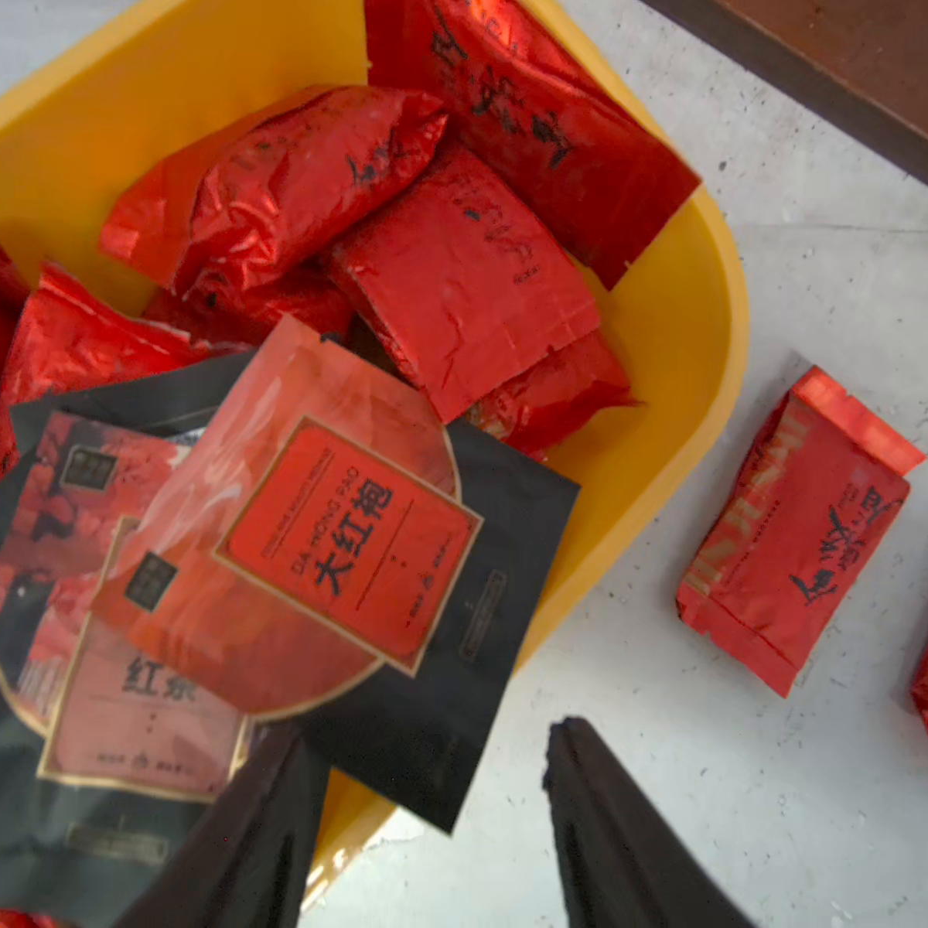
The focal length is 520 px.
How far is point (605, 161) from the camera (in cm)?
14.0
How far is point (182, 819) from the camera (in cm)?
10.8
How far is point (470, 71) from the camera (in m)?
0.14
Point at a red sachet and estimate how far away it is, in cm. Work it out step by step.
Position in the image: (808, 516)
Opposite edges: (722, 648), (867, 409)
Size in the image = sqrt((867 - 722)^2 + (648 - 409)^2) = 280 px
Real size ≈ 10.4 cm
Distance from the camera = focal length * real size / size in the image = 520 * 10.4 / 280 = 19.3 cm
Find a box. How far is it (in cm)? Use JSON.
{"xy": [29, 172], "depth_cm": 12.1}
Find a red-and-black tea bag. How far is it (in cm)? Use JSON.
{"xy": [597, 175], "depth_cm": 14.5}
